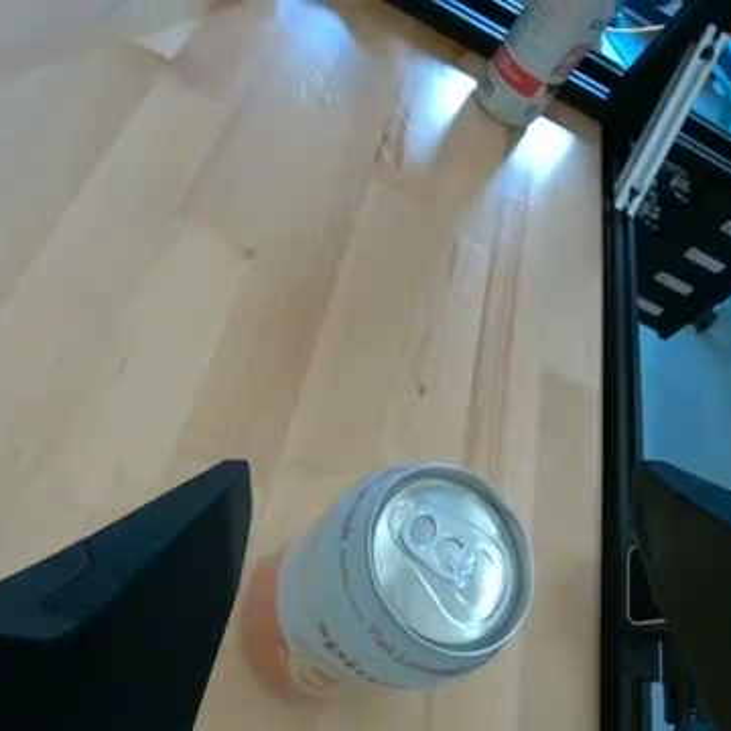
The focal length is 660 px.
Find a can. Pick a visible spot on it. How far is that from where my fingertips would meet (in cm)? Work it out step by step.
Where the fingertips would meet: at (438, 487), depth ~ 11.0 cm
Can: at (403, 589), depth ~ 17.8 cm
Ahead = object depth - fingertip depth = 17.8 - 11.0 = 6.8 cm
Right of the fingertips ~ -0.3 cm
Down from the fingertips ~ 4.0 cm
Distance = sqrt(ahead**2 + right**2 + down**2) = sqrt(6.8**2 + (-0.3)**2 + 4.0**2) = 7.9 cm
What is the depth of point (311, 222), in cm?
39.2
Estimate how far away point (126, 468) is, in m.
0.282
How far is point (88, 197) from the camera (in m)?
0.337
